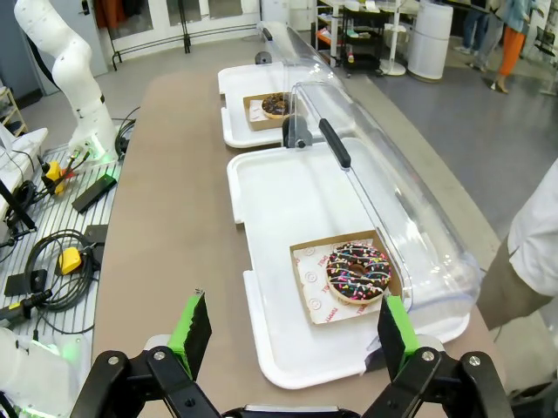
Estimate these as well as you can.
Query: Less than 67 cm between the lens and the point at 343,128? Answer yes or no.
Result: yes
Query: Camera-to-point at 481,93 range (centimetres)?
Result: about 282.4 cm
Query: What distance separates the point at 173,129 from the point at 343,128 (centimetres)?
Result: about 51.9 cm
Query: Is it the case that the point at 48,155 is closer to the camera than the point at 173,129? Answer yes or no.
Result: no
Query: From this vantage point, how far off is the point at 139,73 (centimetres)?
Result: about 317.0 cm
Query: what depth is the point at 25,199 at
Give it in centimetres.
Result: about 79.3 cm
